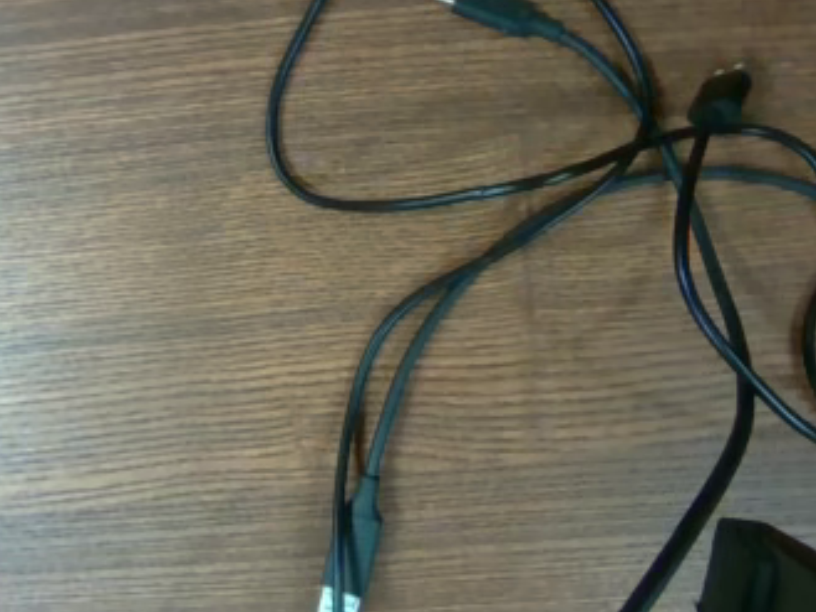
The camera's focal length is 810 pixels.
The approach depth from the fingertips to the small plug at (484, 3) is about 19 cm.
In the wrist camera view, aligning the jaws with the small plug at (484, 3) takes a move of 5 cm right and 4 cm up.
